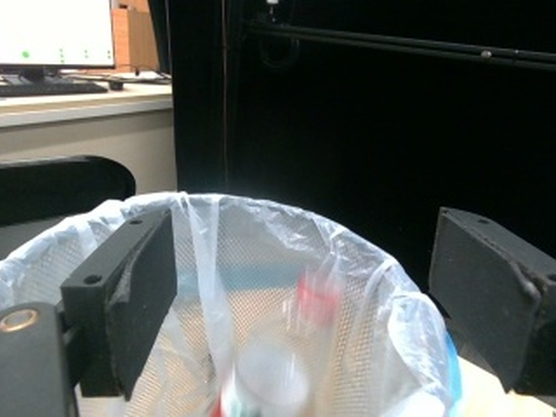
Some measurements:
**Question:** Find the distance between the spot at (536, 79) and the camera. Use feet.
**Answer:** about 3.2 ft

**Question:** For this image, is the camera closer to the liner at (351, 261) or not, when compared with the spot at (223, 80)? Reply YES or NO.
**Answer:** YES

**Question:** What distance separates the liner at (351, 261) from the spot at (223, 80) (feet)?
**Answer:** about 4.4 ft

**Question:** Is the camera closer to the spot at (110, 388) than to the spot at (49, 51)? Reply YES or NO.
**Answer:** YES

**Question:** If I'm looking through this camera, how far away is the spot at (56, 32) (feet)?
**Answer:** about 4.9 ft

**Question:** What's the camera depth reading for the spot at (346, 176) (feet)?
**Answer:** about 4.6 ft

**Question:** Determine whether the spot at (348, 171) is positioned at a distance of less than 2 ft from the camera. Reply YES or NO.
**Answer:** NO

